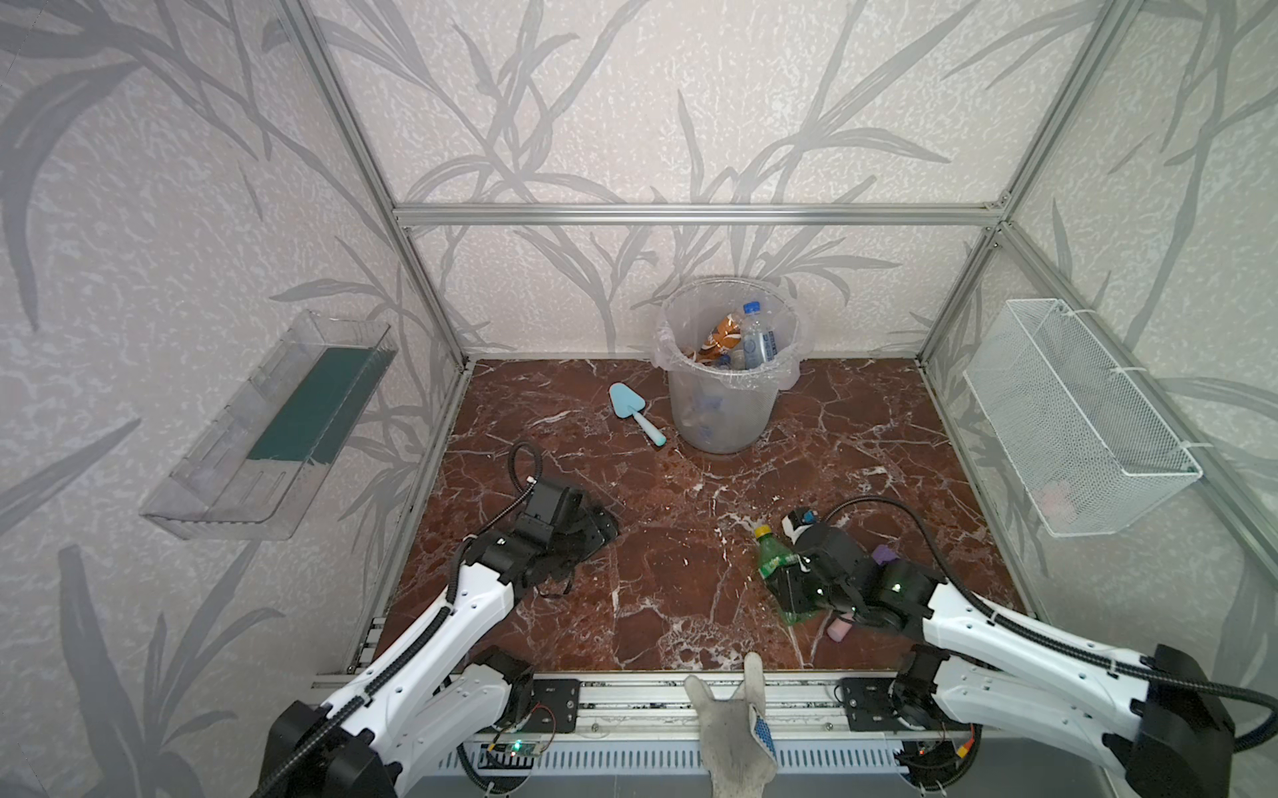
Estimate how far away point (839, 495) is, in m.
0.993
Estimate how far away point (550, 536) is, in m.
0.618
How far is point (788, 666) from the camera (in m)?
0.792
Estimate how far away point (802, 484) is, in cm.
101.0
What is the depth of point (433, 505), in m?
0.981
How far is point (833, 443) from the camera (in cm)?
108.0
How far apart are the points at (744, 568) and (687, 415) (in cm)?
31.3
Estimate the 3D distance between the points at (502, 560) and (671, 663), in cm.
39.3
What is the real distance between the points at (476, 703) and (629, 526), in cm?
41.1
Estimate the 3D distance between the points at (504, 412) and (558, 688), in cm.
59.9
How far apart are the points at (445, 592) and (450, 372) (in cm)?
87.2
